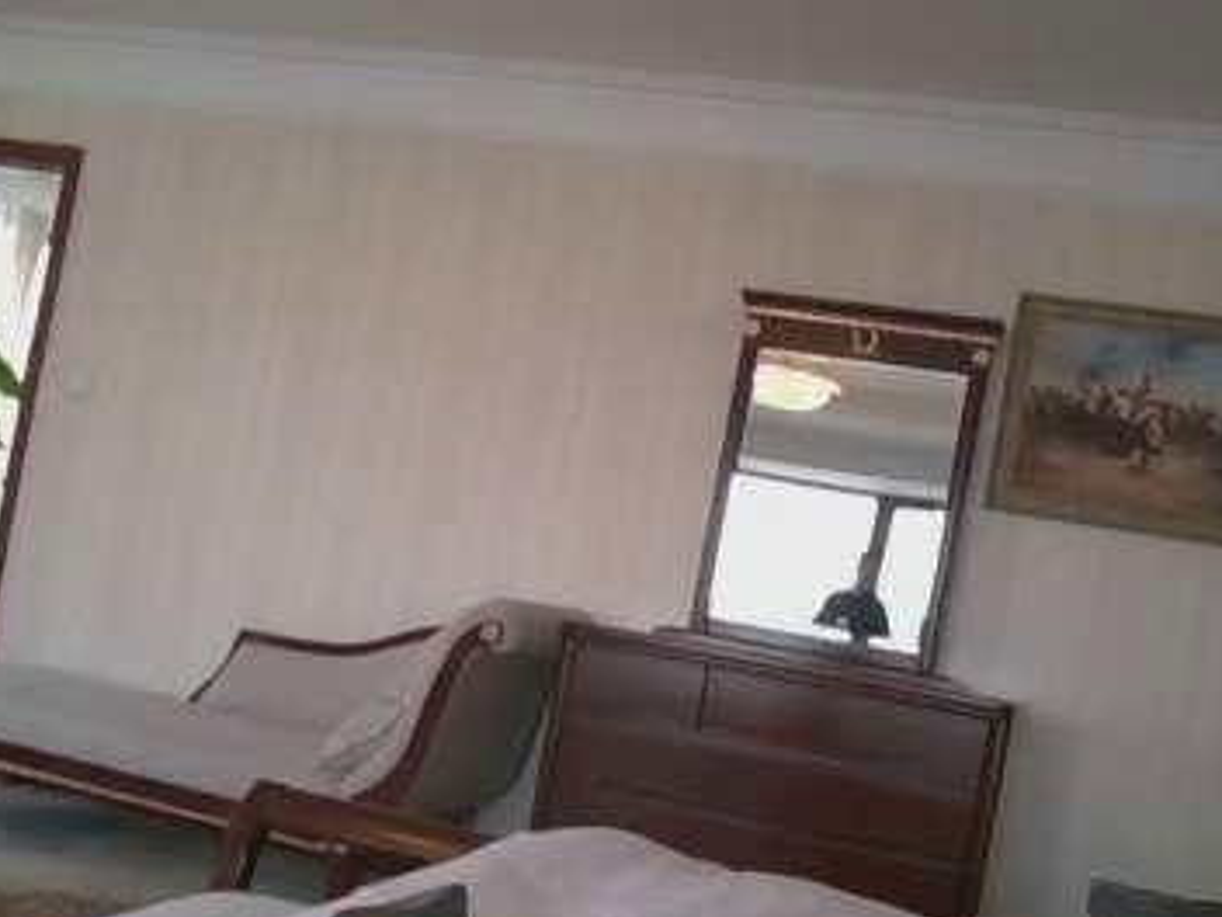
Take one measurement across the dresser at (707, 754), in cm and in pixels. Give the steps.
Real size ≈ 111.3 cm
Opposite edges: (551, 725), (994, 809)
Size in pixels = √((994 - 551)² + (809 - 725)²) = 451 px
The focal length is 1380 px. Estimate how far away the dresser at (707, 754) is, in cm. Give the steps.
Distance from the camera = focal length · real size / size in pixels = 1380 · 111.3 / 451 = 340.6 cm
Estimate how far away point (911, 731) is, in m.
3.28
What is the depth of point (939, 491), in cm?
372.7
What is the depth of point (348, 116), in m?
4.21
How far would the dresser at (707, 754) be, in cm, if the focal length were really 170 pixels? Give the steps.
Distance from the camera = focal length · real size / size in pixels = 170 · 111.3 / 451 = 42.0 cm
